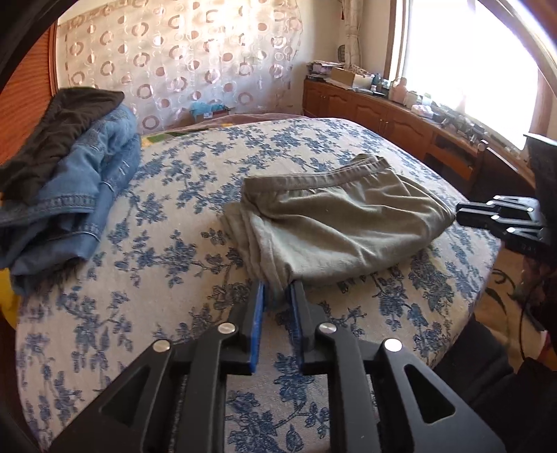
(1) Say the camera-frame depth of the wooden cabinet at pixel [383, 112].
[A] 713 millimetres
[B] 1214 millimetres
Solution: [B]
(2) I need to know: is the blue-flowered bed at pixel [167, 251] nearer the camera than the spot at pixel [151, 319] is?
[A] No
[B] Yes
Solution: [A]
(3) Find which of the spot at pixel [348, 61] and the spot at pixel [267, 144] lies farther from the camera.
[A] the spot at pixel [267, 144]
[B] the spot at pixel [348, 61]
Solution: [B]
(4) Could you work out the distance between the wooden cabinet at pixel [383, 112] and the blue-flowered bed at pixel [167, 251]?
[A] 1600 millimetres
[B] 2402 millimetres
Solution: [A]
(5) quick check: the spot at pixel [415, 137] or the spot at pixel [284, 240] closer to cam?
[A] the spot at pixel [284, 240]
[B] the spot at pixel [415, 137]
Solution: [A]
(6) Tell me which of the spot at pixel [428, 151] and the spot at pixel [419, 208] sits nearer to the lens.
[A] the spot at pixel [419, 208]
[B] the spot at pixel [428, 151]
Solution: [A]
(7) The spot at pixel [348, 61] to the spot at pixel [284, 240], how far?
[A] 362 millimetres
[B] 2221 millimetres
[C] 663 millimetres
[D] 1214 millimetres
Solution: [B]
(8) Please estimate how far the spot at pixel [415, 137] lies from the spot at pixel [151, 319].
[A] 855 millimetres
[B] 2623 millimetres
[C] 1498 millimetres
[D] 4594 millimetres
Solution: [C]
